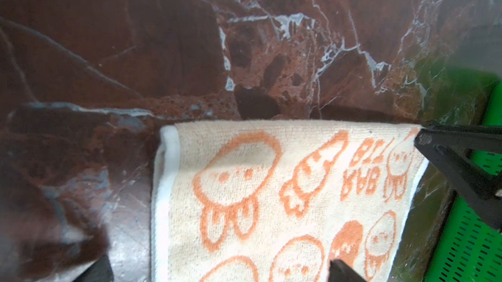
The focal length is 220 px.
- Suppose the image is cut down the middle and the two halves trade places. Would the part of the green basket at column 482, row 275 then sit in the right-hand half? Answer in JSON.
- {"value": "no"}
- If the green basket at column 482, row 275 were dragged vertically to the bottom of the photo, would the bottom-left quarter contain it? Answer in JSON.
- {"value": "no"}
